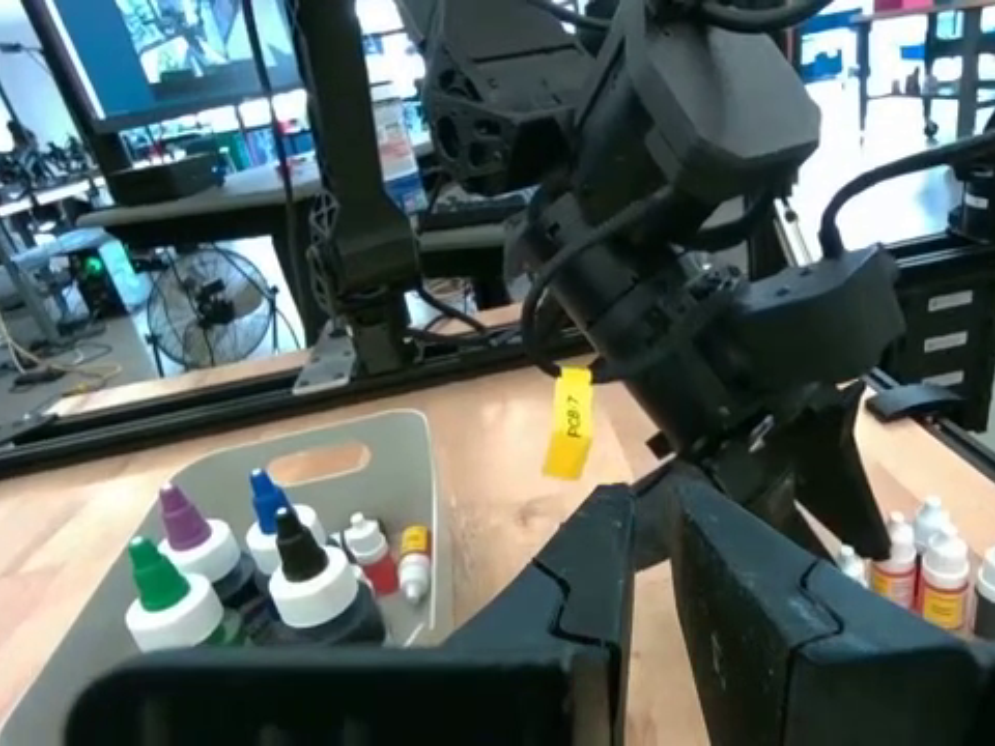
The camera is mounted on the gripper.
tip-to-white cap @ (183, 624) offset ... left: 14.6 centimeters, then down: 10.0 centimeters, then forward: 8.8 centimeters
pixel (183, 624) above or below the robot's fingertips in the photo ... below
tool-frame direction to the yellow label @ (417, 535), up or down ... down
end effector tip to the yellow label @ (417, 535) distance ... 28.4 centimeters
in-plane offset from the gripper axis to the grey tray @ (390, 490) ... left: 12.0 centimeters, then down: 13.5 centimeters
